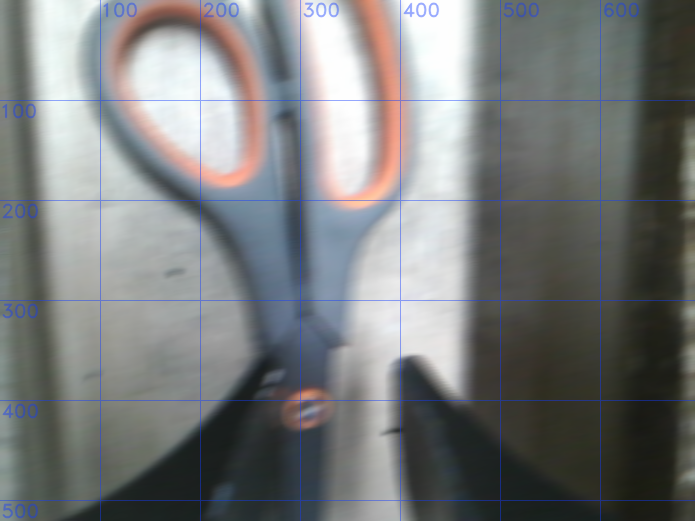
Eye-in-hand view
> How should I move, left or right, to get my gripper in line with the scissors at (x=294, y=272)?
Confirmed: left.
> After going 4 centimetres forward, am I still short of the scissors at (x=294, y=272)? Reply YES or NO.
NO
